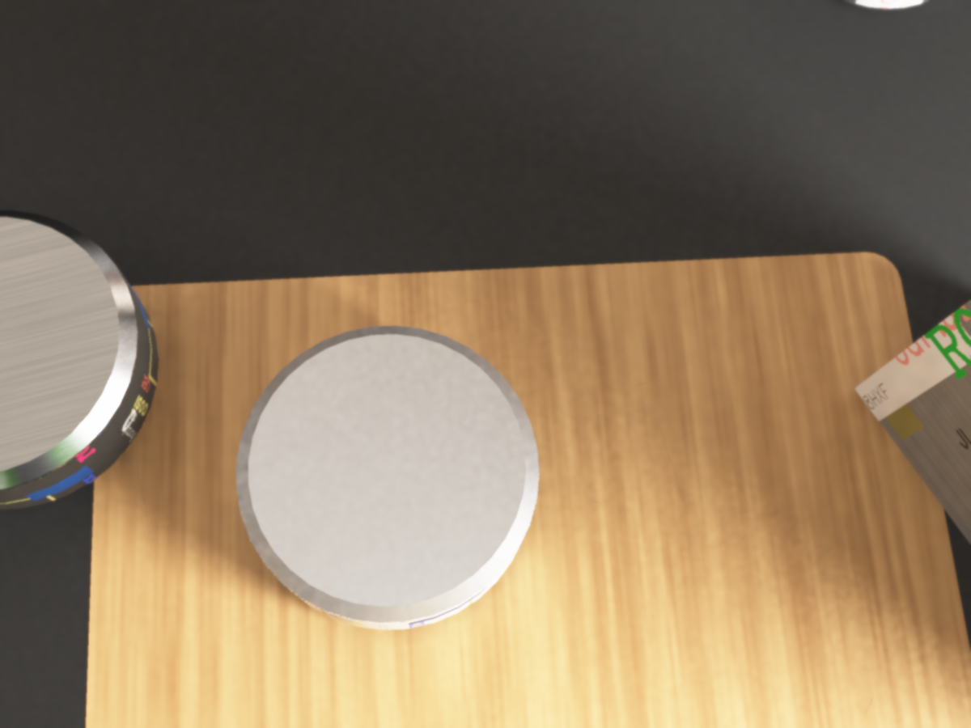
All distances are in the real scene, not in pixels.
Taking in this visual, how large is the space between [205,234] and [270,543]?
11.6cm

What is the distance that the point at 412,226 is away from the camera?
1.224 ft

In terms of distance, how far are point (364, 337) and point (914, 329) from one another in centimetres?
18.2

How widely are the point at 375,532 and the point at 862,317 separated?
0.581ft

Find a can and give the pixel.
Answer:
[387, 476]

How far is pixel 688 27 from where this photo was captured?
1.314 feet

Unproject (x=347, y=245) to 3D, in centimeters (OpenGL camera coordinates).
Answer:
(-4.5, 3.9, -37.0)

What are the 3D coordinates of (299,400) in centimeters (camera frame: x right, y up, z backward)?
(-5.2, -1.0, -31.8)

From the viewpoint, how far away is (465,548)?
30.8cm

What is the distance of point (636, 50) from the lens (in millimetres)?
397

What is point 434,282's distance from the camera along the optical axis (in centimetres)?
36.7

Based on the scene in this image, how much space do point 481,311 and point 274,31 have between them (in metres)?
0.125

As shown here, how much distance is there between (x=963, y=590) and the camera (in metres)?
0.346

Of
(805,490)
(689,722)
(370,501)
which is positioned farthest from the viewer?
(805,490)

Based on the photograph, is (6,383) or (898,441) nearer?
(6,383)

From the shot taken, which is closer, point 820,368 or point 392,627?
point 392,627

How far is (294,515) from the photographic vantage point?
1.011 feet

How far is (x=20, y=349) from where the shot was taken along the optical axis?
12.53 inches
